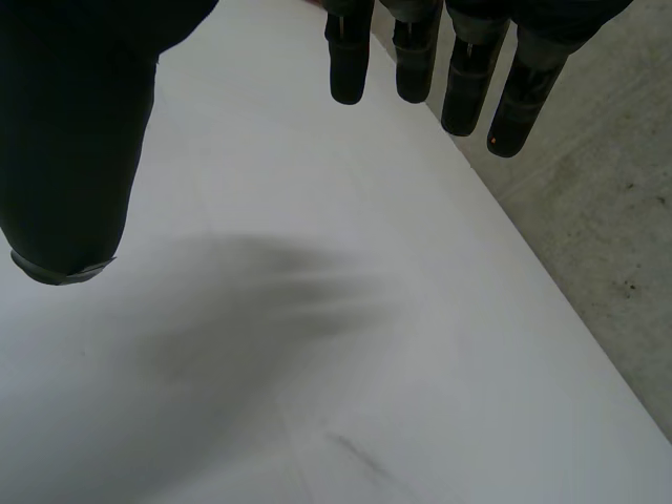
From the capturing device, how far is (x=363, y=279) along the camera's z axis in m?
0.305

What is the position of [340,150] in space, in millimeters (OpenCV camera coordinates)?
(8, -97, 410)

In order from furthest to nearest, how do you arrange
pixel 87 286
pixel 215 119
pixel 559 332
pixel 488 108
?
1. pixel 488 108
2. pixel 559 332
3. pixel 215 119
4. pixel 87 286

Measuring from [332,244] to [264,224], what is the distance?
57 mm

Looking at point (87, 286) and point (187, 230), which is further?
point (187, 230)

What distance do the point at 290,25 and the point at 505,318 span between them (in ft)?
1.517

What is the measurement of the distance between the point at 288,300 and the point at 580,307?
0.517 m

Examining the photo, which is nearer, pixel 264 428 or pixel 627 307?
pixel 264 428

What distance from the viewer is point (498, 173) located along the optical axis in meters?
0.676

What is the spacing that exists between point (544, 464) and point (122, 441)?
0.299m

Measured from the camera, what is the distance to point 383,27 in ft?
2.750

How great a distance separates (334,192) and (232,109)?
10.8 cm

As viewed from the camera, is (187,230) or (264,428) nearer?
(264,428)

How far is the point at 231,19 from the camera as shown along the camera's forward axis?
455 mm

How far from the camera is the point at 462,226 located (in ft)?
1.626

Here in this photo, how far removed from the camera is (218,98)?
1.113 feet

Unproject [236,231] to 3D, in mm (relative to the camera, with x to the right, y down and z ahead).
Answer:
(-59, -11, 257)

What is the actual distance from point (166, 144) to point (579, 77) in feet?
1.955

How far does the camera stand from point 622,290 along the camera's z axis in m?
0.556

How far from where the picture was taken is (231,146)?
1.009ft

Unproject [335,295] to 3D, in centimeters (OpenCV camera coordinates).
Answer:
(0.2, 3.1, 27.6)

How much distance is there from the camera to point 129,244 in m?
0.206

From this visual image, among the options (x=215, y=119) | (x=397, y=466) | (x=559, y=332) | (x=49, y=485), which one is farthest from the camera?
(x=559, y=332)
